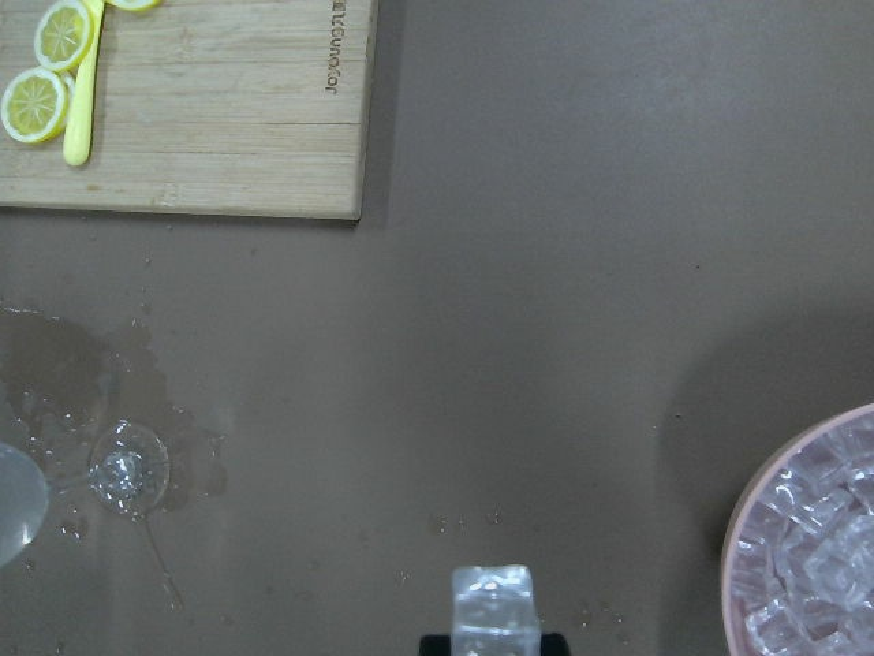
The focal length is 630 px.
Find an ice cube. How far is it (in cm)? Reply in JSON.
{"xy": [493, 602], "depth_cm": 14.4}
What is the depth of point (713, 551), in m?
0.388
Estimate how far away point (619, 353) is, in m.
0.408
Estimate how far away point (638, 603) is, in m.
0.396
